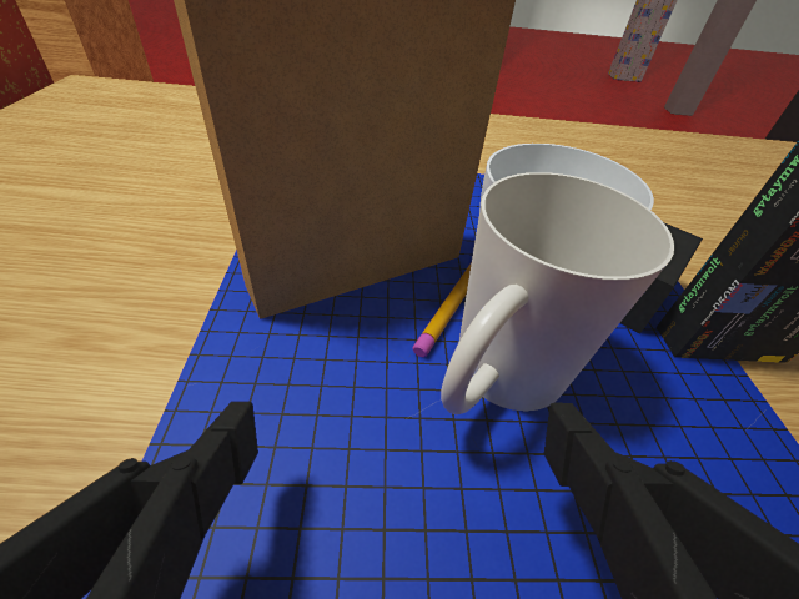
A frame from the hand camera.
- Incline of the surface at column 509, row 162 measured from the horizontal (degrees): 87
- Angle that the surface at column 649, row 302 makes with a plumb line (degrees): 0
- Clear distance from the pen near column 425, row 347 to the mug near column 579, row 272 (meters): 0.01
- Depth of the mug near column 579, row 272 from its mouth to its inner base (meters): 0.10
